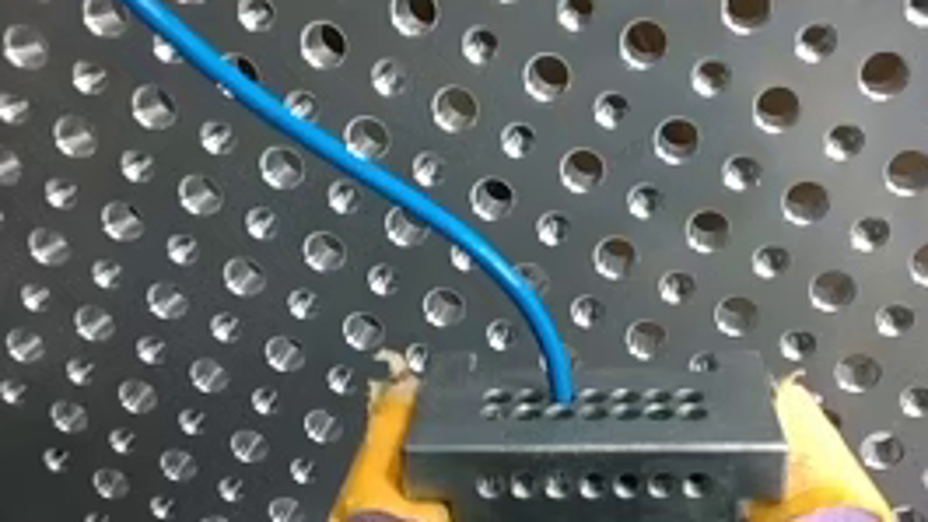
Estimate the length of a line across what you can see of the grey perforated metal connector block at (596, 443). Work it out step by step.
Physical size ~ 3.9 cm
Edges: (407, 443), (782, 443)
Size in the image = 782 - 407 = 375 px
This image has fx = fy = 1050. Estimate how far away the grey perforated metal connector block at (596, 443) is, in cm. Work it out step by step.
Depth = focal length * physical size / size in the image = 1050 * 3.9 / 375 = 10.9 cm
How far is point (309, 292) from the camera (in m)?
0.233
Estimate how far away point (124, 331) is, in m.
0.243
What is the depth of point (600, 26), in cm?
20.0
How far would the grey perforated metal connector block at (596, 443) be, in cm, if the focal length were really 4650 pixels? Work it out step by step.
Depth = focal length * physical size / size in the image = 4650 * 3.9 / 375 = 48.4 cm
